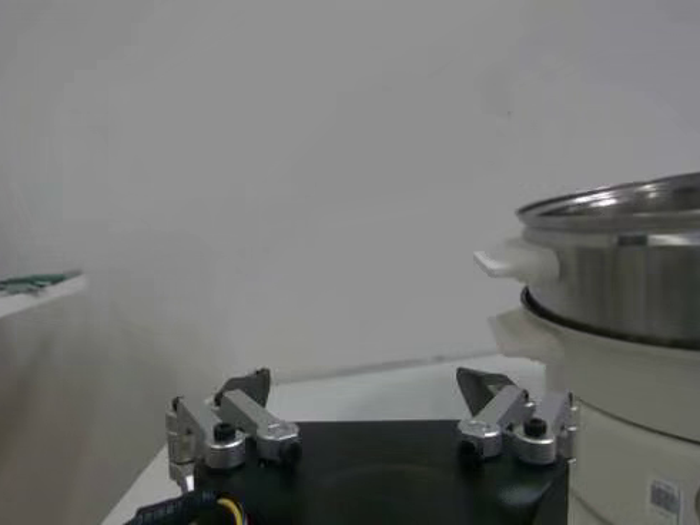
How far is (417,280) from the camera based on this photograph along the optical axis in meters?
0.664

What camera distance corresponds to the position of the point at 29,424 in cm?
74.6

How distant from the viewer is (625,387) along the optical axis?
28.3cm

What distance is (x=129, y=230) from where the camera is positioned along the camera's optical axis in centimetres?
68.1

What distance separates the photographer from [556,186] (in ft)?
2.064

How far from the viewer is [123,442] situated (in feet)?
2.428

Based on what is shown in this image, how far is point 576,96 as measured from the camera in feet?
1.994

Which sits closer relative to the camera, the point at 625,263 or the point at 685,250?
the point at 685,250

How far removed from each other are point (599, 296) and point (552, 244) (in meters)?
0.046

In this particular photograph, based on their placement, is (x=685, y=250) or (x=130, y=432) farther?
(x=130, y=432)

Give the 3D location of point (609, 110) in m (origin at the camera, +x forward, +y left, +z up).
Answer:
(0.608, -0.334, 0.196)

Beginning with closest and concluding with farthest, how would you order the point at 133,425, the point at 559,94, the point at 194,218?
the point at 559,94 < the point at 194,218 < the point at 133,425

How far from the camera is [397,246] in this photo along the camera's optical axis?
0.658 m

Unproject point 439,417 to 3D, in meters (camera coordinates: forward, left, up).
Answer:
(0.520, -0.099, -0.172)

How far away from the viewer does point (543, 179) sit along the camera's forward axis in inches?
24.74

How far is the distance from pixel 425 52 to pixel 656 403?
50.0 centimetres

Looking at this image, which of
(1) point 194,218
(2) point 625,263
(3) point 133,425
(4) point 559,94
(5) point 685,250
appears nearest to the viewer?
(5) point 685,250

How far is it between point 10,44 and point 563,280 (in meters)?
0.776

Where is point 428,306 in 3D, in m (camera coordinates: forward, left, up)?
(0.669, -0.111, -0.062)

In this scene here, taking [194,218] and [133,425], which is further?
[133,425]

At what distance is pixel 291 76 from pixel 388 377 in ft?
1.413

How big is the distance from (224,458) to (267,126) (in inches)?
21.86

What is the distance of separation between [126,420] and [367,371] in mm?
395
